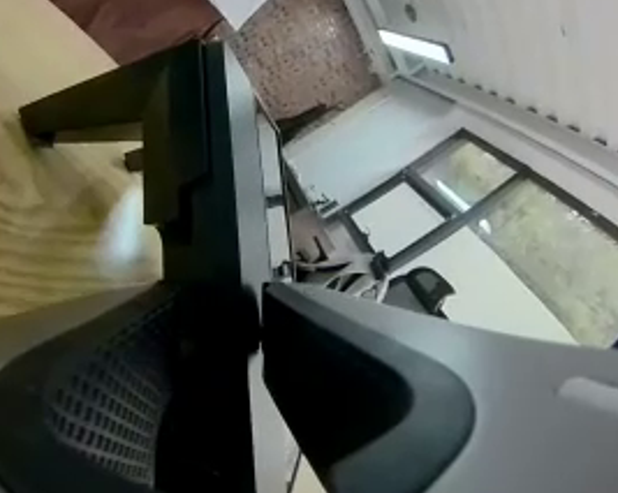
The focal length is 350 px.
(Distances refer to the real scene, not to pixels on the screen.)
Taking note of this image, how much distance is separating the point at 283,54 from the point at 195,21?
3.656 m

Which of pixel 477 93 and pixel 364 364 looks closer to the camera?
pixel 364 364

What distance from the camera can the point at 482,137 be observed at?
3.653 m

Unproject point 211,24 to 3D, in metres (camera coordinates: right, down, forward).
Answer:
(-0.196, -0.474, 0.628)

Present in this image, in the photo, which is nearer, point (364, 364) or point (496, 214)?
point (364, 364)

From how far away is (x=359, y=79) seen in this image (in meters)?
4.391

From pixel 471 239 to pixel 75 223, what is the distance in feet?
11.156

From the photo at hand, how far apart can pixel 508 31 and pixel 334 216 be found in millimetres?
2460

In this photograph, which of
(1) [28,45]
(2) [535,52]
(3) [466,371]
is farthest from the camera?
(2) [535,52]

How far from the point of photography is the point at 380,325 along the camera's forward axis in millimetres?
83

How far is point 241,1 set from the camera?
1.922 ft

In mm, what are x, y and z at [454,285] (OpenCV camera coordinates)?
(1184, 356, 3015)

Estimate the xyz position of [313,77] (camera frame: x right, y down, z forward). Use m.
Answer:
(0.134, -2.096, 4.119)

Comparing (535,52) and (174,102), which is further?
(535,52)

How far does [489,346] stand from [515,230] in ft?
11.272

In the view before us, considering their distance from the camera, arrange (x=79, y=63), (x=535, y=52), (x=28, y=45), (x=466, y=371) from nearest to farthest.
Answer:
1. (x=466, y=371)
2. (x=28, y=45)
3. (x=79, y=63)
4. (x=535, y=52)

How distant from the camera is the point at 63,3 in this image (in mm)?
441

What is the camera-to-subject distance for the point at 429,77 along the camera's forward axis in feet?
13.299

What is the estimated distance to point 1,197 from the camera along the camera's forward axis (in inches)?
3.88

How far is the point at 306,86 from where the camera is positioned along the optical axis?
4.163m

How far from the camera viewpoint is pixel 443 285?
1.856 m

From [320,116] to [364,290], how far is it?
123.06 inches
